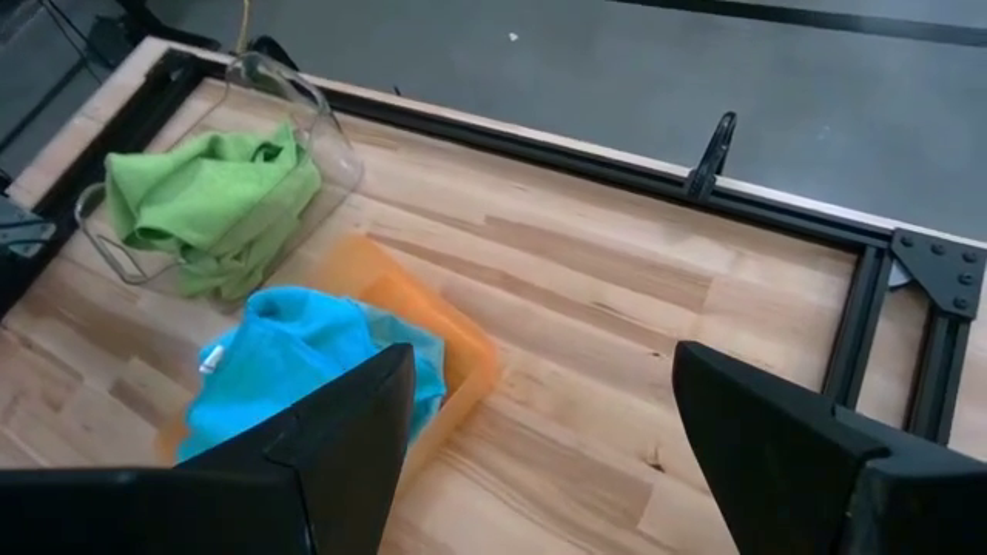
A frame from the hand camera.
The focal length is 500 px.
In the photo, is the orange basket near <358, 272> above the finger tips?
yes
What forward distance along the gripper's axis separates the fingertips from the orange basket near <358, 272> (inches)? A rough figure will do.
16 inches
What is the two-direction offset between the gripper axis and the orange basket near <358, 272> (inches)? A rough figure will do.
left by 6 inches, down by 5 inches
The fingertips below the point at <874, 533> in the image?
no
